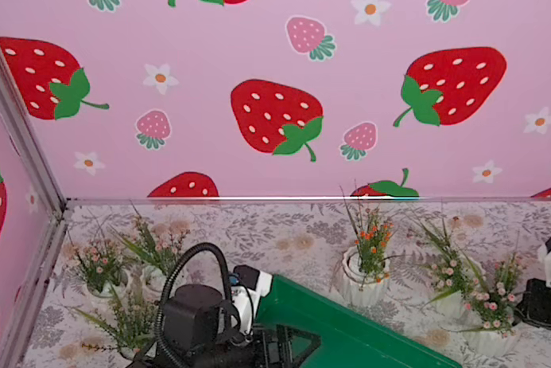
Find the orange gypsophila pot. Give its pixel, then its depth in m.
(365, 268), 1.043 m
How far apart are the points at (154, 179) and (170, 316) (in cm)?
63.3
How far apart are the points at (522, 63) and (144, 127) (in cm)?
71.6
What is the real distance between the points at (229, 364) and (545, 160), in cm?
83.2
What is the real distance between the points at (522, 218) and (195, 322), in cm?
81.9
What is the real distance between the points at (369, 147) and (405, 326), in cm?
37.2
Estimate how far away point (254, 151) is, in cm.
117.6
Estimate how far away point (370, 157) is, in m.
1.192
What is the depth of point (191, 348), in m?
0.670
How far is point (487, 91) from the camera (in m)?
1.073
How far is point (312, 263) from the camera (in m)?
1.135
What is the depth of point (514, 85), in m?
1.071
